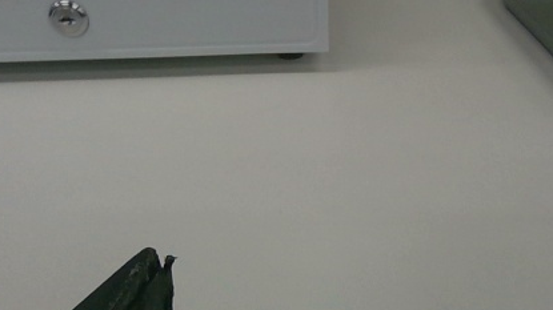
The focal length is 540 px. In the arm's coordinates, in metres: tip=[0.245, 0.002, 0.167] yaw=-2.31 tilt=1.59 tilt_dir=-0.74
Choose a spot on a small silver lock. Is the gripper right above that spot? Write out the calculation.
Small silver lock: at (67, 15)
Where the gripper would land: below the picture
Gap right in the picture ≈ -0.149 m
Gap up in the picture ≈ 0.208 m
Picture right, in the arm's axes = (cos(yaw), sin(yaw)) = (cos(-2.31), sin(-2.31)) = (-0.674, -0.739)
Picture up, in the arm's axes = (-sin(yaw), cos(yaw)) = (0.739, -0.674)
Move = gap right · picture right + gap up · picture up = -0.149 · (-0.674, -0.739) + 0.208 · (0.739, -0.674) = (0.254, -0.030) m
Goal = tip + move = (0.245, 0.002) + (0.254, -0.030) = (0.499, -0.028) m
Distance to move = √(0.254² + (-0.030)²) = 0.256 m
Lined up (within 0.02 m)? 0.256 ≥ 0.02, so no
